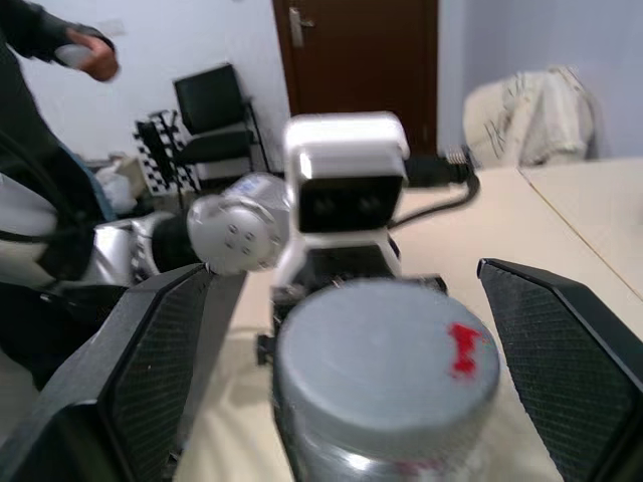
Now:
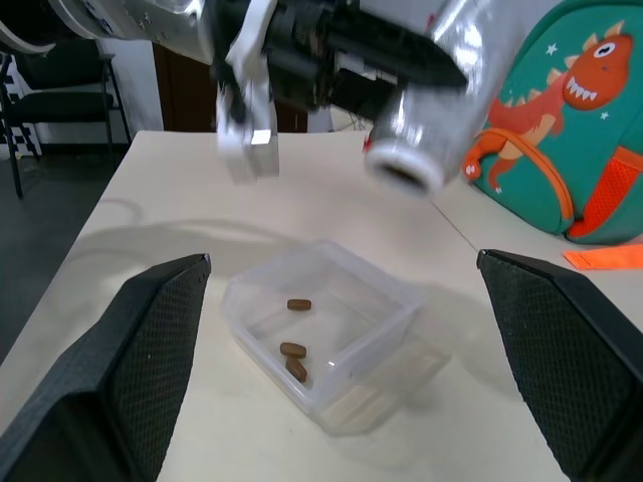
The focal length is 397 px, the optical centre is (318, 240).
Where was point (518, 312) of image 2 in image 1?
on the gripper
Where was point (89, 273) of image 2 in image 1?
[246, 358]
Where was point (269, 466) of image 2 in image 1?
out of view
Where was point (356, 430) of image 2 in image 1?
out of view
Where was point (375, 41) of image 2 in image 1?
moved
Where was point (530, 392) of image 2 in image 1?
on the gripper
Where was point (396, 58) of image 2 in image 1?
moved
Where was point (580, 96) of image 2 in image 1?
out of view
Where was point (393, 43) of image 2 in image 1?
moved
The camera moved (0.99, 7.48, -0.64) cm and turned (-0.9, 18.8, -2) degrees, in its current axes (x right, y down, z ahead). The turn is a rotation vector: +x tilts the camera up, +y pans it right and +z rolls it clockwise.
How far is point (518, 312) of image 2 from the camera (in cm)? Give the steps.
In image 1: it moves with the camera, so can't triangulate
Estimated depth ≈ 8.4 cm
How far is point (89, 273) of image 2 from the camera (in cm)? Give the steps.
In image 1: (246, 358)
Lens distortion: small
Without the rotation = (246, 358) rotated by (0.9, -18.8, 2) degrees = (93, 360)
Disparity in y = 360 - 273 = 87 px
Pixels from centre = 360 - 240 = 120 px
Depth = (focal length × move down - pixels from centre × move ahead) / disparity = (397 × 7.48 - 120 × (-0.64)) / 87 = (2969.56 - (-76.8)) / 87 = 3046.36 / 87 = 35.0 cm
